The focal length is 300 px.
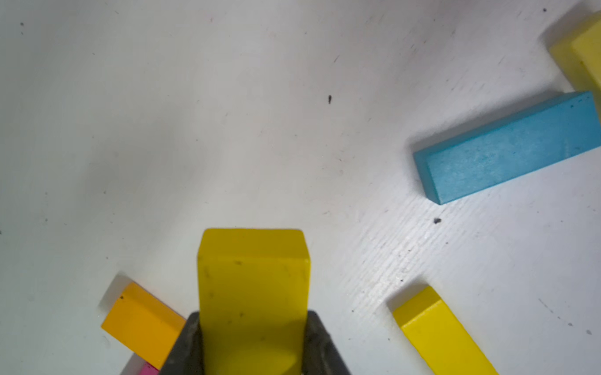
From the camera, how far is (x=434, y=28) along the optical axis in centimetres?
17.8

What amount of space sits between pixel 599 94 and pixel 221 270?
21.7cm

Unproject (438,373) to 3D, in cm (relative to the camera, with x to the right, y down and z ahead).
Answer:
(8.1, 10.4, 20.6)

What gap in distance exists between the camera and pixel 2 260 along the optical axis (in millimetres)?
188

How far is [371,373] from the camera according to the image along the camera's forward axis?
22.0cm

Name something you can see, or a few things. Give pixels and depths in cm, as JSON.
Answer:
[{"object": "short yellow painted-wood block", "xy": [252, 277], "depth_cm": 8.0}]

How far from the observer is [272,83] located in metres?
0.177

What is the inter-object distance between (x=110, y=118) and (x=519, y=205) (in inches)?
10.23

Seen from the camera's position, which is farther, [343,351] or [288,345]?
[343,351]

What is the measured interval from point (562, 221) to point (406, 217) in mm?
90

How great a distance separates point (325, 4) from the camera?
0.561ft

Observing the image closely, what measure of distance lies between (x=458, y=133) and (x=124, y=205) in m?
0.215

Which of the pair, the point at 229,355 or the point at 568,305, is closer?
the point at 229,355

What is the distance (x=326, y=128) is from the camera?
0.185 meters

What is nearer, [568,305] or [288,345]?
[288,345]

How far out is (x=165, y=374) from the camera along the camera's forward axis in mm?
69

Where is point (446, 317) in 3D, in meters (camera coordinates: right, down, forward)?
(0.084, 0.071, 0.199)

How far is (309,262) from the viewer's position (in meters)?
0.082
